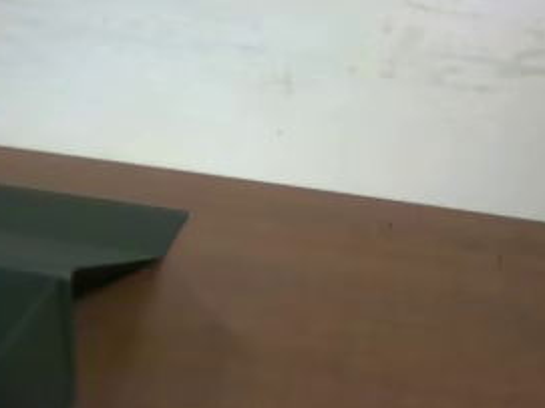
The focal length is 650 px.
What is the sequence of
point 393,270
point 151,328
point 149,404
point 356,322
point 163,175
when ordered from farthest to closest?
1. point 163,175
2. point 393,270
3. point 356,322
4. point 151,328
5. point 149,404

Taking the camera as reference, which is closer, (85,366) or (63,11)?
(85,366)

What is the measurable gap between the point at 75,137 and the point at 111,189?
0.316 ft

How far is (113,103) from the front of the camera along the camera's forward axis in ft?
2.057

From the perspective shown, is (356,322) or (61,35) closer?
(356,322)

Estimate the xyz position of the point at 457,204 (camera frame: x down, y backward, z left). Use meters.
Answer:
(0.001, -0.623, -0.171)

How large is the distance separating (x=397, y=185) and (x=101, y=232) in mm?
279

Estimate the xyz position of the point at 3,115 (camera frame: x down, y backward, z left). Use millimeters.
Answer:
(-89, -647, 273)

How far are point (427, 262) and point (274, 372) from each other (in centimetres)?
19.3

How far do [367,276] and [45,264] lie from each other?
0.257 meters

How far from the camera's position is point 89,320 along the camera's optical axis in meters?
0.406

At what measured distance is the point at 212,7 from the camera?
0.578m

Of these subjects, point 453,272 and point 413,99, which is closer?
point 453,272

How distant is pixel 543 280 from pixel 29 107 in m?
0.493

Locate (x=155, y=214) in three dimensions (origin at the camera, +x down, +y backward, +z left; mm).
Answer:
(9, -550, 100)

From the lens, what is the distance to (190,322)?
0.415m

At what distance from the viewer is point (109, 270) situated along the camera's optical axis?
0.463 m

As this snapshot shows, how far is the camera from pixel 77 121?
0.640 m

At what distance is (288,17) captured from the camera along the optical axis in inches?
22.60

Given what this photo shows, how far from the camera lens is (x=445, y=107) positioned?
1.928ft

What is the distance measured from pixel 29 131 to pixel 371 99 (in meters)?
0.339

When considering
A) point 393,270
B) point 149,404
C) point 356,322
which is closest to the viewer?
point 149,404

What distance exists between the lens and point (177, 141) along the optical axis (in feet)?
2.081
